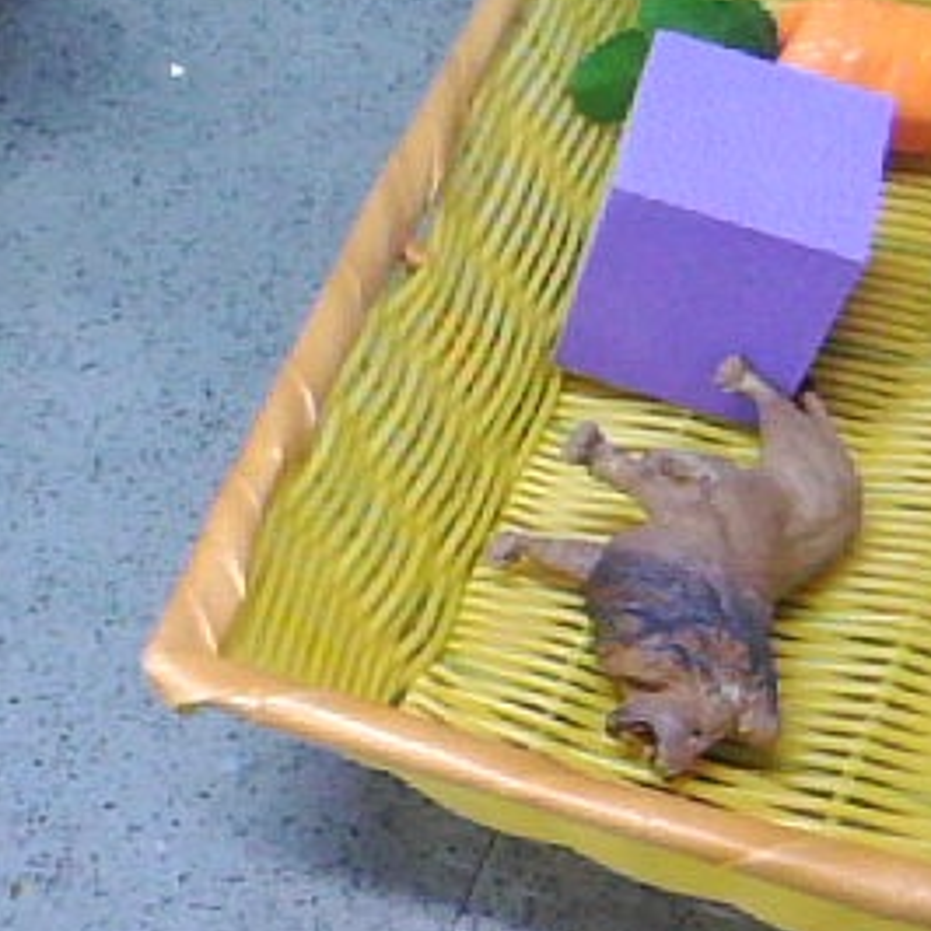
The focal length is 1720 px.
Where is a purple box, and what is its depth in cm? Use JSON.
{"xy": [747, 176], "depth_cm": 39.4}
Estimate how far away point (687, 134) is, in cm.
39.9
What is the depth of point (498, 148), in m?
0.438
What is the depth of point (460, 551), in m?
0.399
